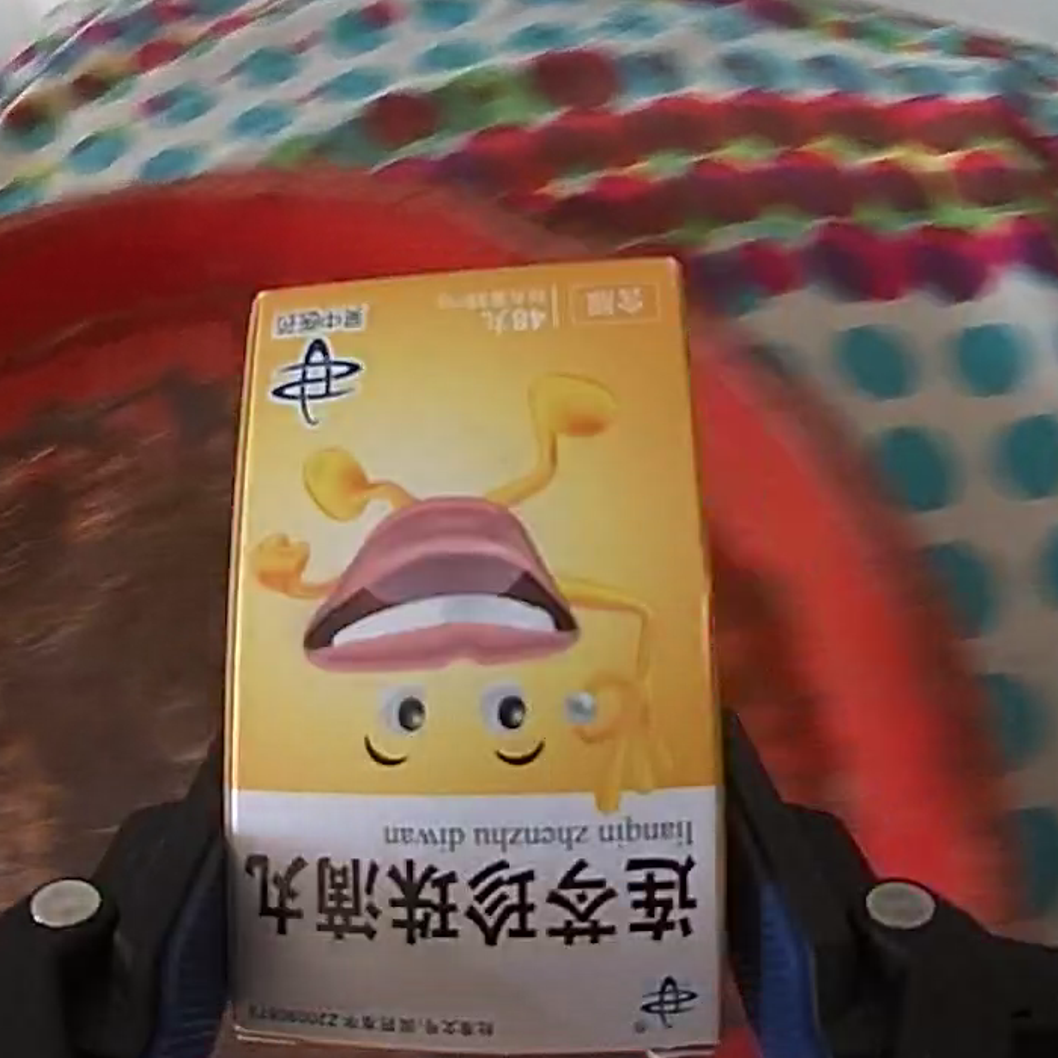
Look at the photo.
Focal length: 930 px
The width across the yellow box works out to 0.05 m.
